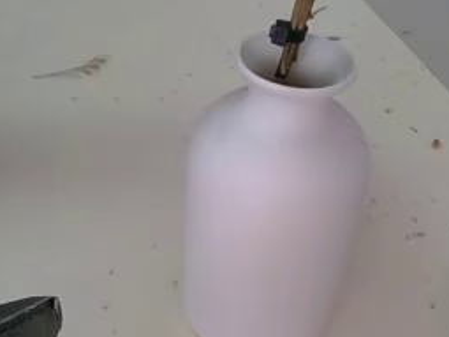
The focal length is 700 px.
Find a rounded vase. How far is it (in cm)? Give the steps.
Location: (275, 217)
Opposite edges: (185, 195), (366, 201)
Apparent size = sqrt((366 - 185)^2 + (201 - 195)^2) = 181 px
Actual size: about 7.6 cm
Distance = focal length * actual size / apparent size = 700 * 7.6 / 181 = 29.4 cm
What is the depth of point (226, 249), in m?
0.294
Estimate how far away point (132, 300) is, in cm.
35.5
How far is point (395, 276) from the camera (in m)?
0.384
